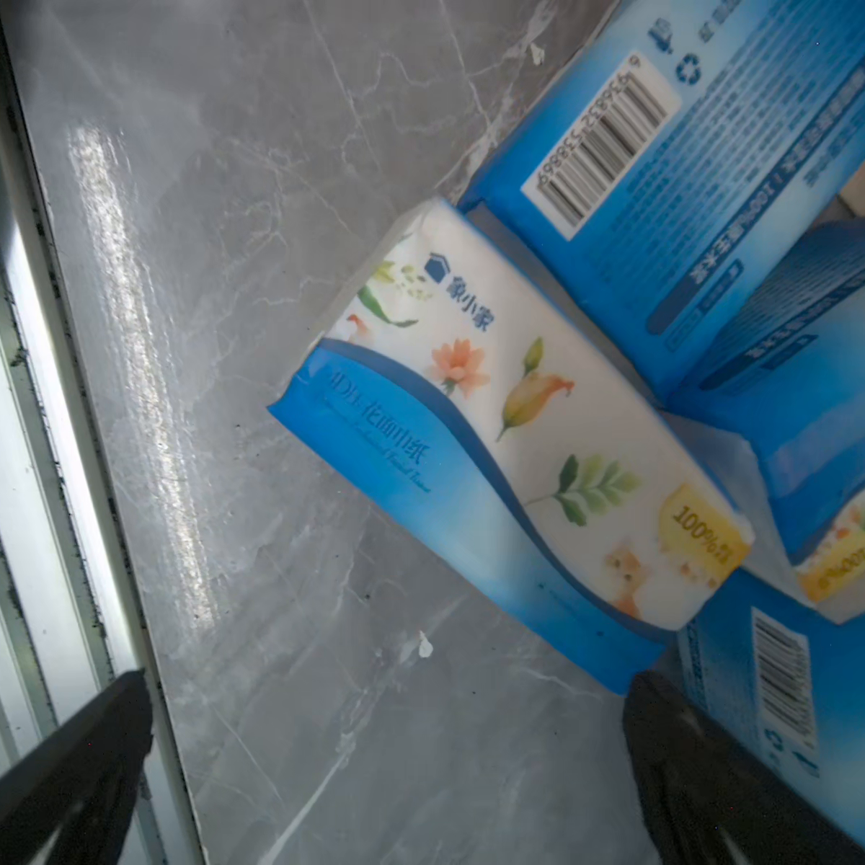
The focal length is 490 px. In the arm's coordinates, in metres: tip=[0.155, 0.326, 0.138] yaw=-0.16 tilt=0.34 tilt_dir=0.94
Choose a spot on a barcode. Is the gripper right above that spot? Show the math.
Barcode: pixel (574, 178)
Going straight down, the gripper lands at: (349, 499)
Error right in the image ≈ 0.057 m
Error up in the image ≈ 0.107 m
Image right, in the arm's axes = (cos(yaw), sin(yaw)) = (cos(-0.16), sin(-0.16)) = (0.987, -0.159)
Image up, in the arm's axes = (-sin(yaw), cos(yaw)) = (0.159, 0.987)
Move = error right * image right + error up * image up = 0.057 * (0.987, -0.159) + 0.107 * (0.159, 0.987) = (0.073, 0.097) m
Goal = tip + move = (0.155, 0.326) + (0.073, 0.097) = (0.228, 0.423) m
Distance to move = sqrt(0.073^2 + 0.097^2) = 0.121 m
Lined up (within 0.02 m)? 0.121 >= 0.02, so no
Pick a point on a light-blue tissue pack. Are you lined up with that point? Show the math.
Light-blue tissue pack: pixel (704, 127)
Going straight down, the gripper lands at: (349, 499)
Error right in the image ≈ 0.094 m
Error up in the image ≈ 0.121 m
Image right, in the arm's axes = (cos(yaw), sin(yaw)) = (cos(-0.16), sin(-0.16)) = (0.987, -0.159)
Image up, in the arm's axes = (-sin(yaw), cos(yaw)) = (0.159, 0.987)
Move = error right * image right + error up * image up = 0.094 * (0.987, -0.159) + 0.121 * (0.159, 0.987) = (0.112, 0.104) m
Goal = tip + move = (0.155, 0.326) + (0.112, 0.104) = (0.267, 0.430) m
Distance to move = sqrt(0.112^2 + 0.104^2) = 0.153 m
Lined up (within 0.02 m)? 0.153 >= 0.02, so no
